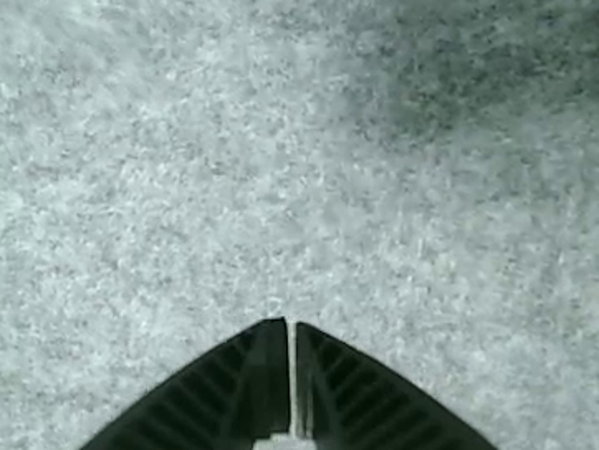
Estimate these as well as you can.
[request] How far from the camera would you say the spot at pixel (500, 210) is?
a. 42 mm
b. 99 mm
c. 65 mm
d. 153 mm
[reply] d
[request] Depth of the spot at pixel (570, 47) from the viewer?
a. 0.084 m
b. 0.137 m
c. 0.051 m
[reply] b
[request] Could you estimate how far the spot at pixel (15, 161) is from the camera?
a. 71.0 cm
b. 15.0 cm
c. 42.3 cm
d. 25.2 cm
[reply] b
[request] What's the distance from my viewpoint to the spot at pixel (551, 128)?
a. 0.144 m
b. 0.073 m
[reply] a
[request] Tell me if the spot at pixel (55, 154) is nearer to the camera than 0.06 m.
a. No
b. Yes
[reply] a
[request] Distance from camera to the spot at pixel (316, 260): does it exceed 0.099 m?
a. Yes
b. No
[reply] a
